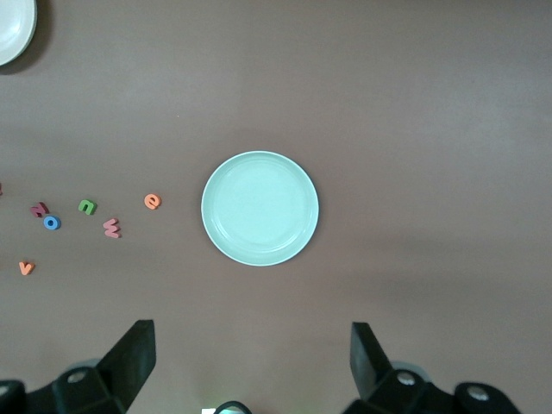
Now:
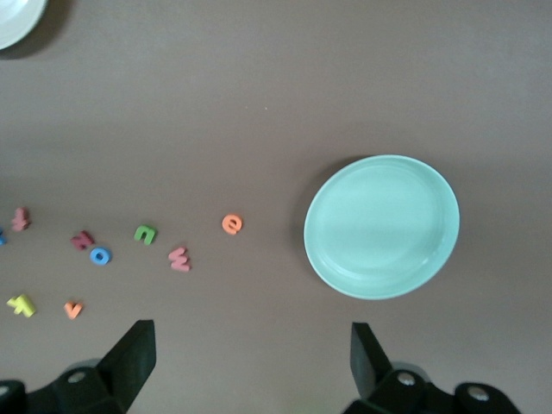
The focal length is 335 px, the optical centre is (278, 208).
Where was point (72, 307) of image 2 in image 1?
[24, 266]
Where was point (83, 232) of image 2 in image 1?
[40, 203]
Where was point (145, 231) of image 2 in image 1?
[86, 204]
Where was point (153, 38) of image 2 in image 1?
[101, 65]
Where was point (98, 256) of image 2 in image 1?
[50, 222]
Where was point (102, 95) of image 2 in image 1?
[64, 102]
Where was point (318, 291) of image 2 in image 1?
[218, 260]
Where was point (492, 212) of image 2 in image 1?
[348, 201]
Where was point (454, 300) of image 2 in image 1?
[326, 274]
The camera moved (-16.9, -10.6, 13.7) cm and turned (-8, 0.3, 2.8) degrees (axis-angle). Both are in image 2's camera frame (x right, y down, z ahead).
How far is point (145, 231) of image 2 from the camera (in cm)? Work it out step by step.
Match in image 1: (86, 204)
Lens distortion: small
With the camera's turn undone = (86, 204) rotated by (8, -0.3, -2.8) degrees = (81, 166)
Shift in y = 166 − 231 = -65 px
Pixels from centre = 166 − 208 = -42 px
Depth = (focal length × move down − pixels from centre × move ahead) ÷ shift = (335 × (-10.6) − (-42) × 13.7) ÷ (-65) = (-3551 − (-575.4)) ÷ (-65) = -2975.6 ÷ (-65) = 45.8 cm
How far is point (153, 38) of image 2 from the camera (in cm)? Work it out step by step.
Match in image 1: (101, 65)
Lens distortion: small
With the camera's turn undone = (101, 65) rotated by (8, -0.3, -2.8) degrees = (77, 15)
Shift in x = 77 − 153 = -76 px
Pixels from centre = 77 − 278 = -201 px
Depth = (focal length × move right − pixels from centre × move ahead) ÷ shift = (335 × (-16.9) − (-201) × 13.7) ÷ (-76) = (-5661.5 − (-2753.7)) ÷ (-76) = -2907.8 ÷ (-76) = 38.3 cm
